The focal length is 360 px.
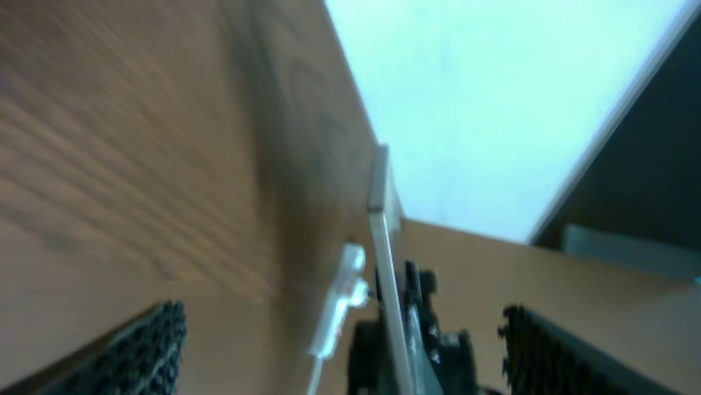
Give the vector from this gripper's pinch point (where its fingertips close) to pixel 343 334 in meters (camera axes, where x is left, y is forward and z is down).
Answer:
(0.022, 0.715, 0.276)

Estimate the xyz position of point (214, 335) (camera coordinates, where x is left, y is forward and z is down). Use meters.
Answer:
(0.145, 0.368, 0.142)

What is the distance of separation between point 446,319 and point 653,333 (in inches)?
18.60

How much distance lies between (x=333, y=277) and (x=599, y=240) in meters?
0.681

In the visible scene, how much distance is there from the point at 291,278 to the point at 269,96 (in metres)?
0.260

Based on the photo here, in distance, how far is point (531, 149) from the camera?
574 millimetres

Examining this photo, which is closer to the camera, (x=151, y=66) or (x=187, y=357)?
(x=151, y=66)

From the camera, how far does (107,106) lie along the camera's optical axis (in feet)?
0.720

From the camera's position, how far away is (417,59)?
0.464m

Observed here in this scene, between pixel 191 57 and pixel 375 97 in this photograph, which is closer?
pixel 191 57

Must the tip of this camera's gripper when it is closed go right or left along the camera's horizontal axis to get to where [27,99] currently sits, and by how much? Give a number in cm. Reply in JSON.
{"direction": "left", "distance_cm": 16.7}

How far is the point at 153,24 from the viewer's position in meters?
0.235

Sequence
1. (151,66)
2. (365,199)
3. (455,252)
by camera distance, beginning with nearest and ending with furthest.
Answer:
(151,66)
(365,199)
(455,252)

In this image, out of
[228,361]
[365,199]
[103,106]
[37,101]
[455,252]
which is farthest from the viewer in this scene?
[455,252]

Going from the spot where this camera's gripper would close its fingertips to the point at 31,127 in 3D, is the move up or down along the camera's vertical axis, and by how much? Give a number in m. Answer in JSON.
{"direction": "up", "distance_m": 0.071}

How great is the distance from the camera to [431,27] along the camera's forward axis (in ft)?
1.345

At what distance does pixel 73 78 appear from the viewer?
199 mm

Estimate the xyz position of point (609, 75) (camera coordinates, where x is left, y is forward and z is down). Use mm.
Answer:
(-290, 399, -139)

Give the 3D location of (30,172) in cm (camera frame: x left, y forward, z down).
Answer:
(17.4, 18.9, -1.4)

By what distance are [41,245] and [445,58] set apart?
0.434 metres

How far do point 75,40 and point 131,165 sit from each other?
8.1 centimetres

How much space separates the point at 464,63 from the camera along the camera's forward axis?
44.6 cm

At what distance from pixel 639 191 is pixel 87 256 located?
29.87 inches

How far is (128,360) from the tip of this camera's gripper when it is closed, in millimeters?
50

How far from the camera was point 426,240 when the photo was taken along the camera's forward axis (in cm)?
106.2

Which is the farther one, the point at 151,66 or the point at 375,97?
the point at 375,97

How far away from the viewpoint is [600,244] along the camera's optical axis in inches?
34.77
